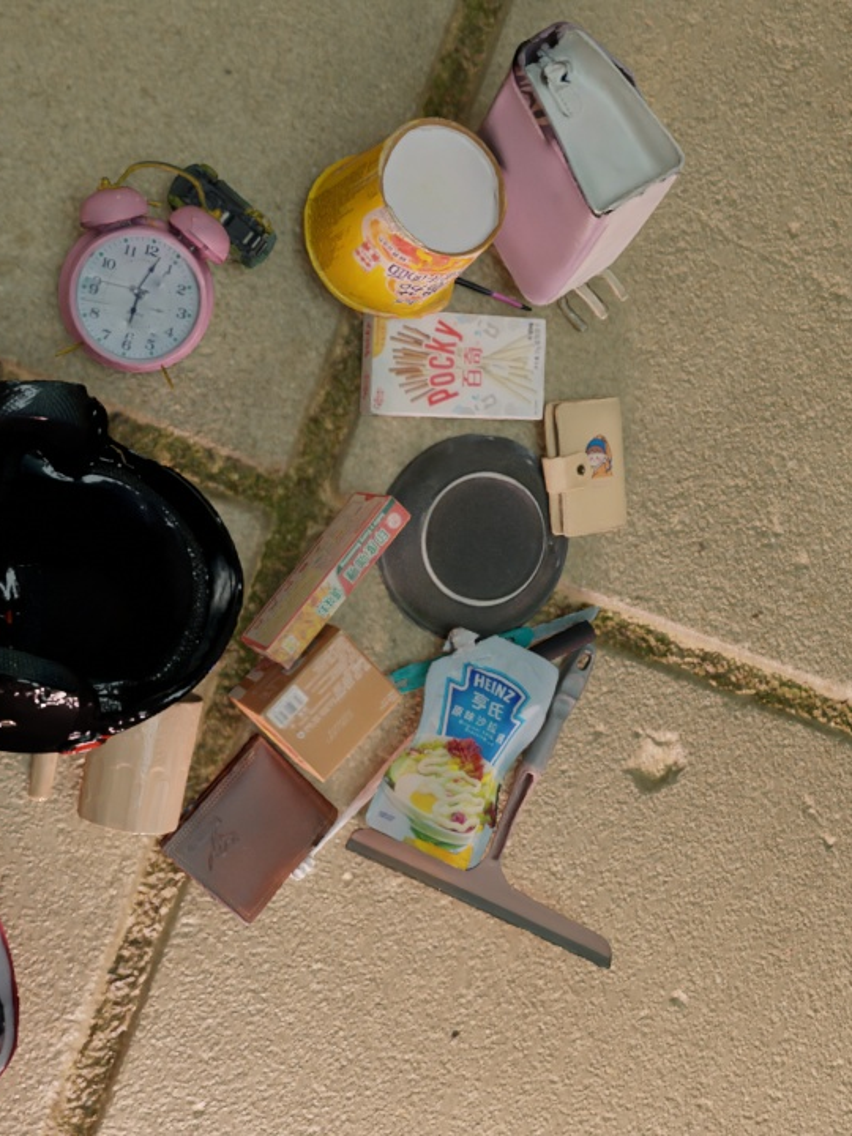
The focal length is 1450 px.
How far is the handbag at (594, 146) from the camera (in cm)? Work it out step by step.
Edges: (514, 53), (637, 234)
Physical size ≈ 16.6 cm
Apparent size = √((637 − 514)² + (234 − 53)²) = 219 px
Distance from the camera = focal length × physical size ÷ apparent size = 1450 × 16.6 ÷ 219 = 109.9 cm
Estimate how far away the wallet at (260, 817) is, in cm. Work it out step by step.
Edges: (300, 772), (202, 886)
Physical size ≈ 12.2 cm
Apparent size = √((300 − 202)² + (886 − 772)²) = 150 px
Distance from the camera = focal length × physical size ÷ apparent size = 1450 × 12.2 ÷ 150 = 117.9 cm
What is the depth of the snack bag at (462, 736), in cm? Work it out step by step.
Edges: (507, 639), (416, 850)
Physical size ≈ 19.0 cm
Apparent size = √((507 − 416)² + (850 − 639)²) = 230 px
Distance from the camera = focal length × physical size ÷ apparent size = 1450 × 19.0 ÷ 230 = 119.8 cm
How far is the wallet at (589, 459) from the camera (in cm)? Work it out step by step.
Edges: (578, 400), (585, 536)
Physical size ≈ 11.6 cm
Apparent size = √((585 − 578)² + (536 − 400)²) = 136 px
Distance from the camera = focal length × physical size ÷ apparent size = 1450 × 11.6 ÷ 136 = 123.7 cm
